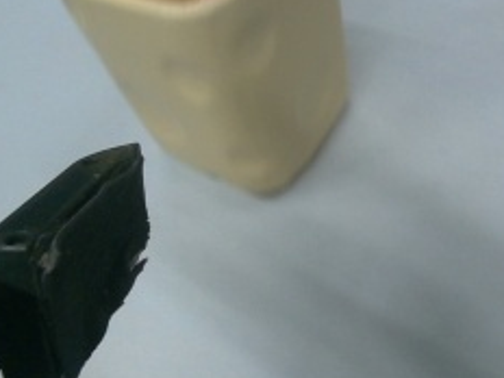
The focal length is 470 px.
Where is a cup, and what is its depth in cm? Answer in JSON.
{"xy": [227, 68], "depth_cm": 15.4}
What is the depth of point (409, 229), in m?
0.200
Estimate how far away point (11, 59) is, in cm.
32.9
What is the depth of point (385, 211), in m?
0.207
